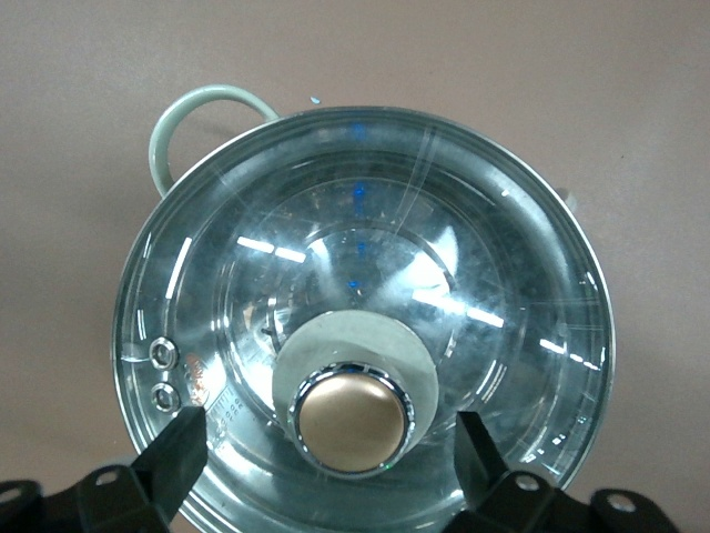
The side-to-side move that centers the gripper on the copper knob at (353, 421) is 0.3in to the right.
For the arm to point straight at the copper knob at (353, 421), its up/down shift in the gripper's own frame is 0.5in up.
